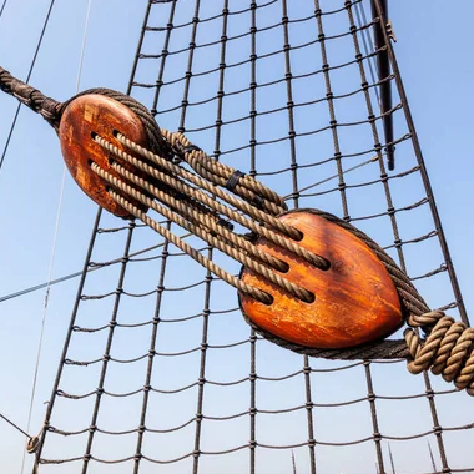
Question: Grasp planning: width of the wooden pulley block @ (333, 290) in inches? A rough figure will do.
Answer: 9 inches

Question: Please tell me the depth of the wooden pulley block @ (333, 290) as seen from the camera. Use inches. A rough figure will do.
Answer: 43 inches

